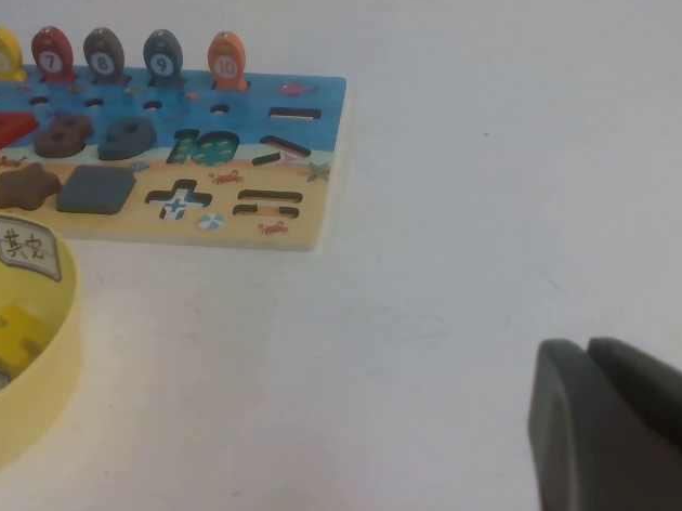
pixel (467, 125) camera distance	415 mm
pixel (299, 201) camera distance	353 mm
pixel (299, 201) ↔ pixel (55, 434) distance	166 mm
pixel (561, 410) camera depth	100 mm
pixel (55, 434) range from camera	252 mm
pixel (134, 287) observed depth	312 mm
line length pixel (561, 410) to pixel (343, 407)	167 mm
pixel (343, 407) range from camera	259 mm
